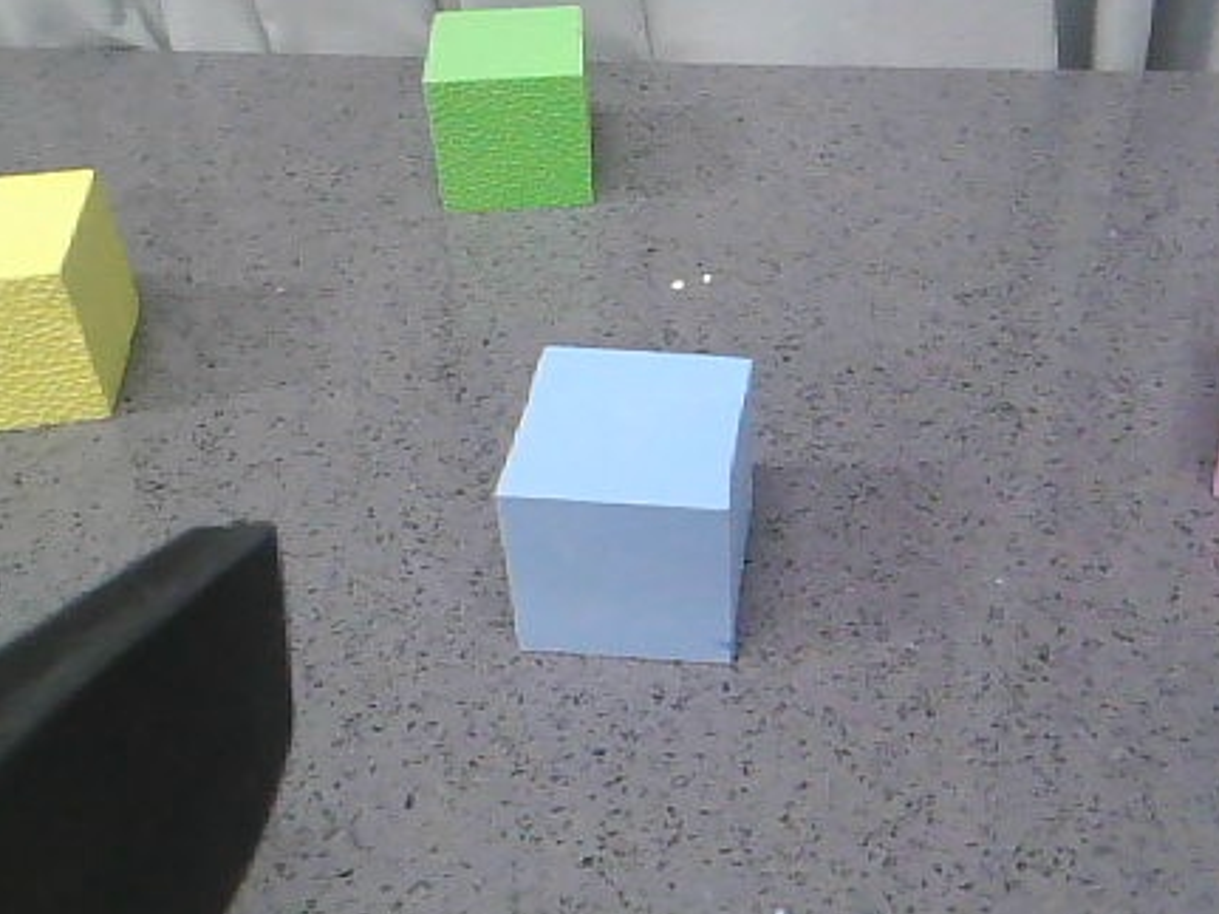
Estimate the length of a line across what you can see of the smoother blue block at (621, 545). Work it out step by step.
Real size ≈ 8.4 cm
Edge pixels: (615, 655), (634, 350)
Apparent size = sqrt((634 - 615)^2 + (655 - 350)^2) = 306 px
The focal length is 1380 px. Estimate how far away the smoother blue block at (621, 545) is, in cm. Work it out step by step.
Distance = focal length * real size / apparent size = 1380 * 8.4 / 306 = 37.9 cm
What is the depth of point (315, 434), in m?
0.460
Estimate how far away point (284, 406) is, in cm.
47.2
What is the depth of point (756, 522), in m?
0.427
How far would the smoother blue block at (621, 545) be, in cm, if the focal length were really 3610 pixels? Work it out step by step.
Distance = focal length * real size / apparent size = 3610 * 8.4 / 306 = 99.1 cm
